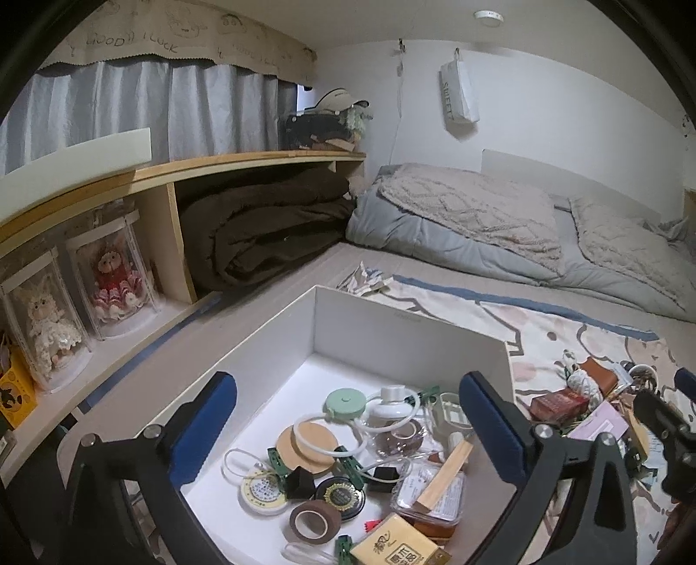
What distance separates the wooden disc at <308, 443> from the camera?
Along the camera's viewing axis, the wooden disc at <308, 443> is 0.239 m out.
Determine the physical width of the mint-green round case at <347, 402>.
The estimated width of the mint-green round case at <347, 402> is 0.049 m.
Guess how far the brown tape roll at <314, 520> is from the lens.
The range from the camera to the brown tape roll at <314, 520> is 0.166 m.
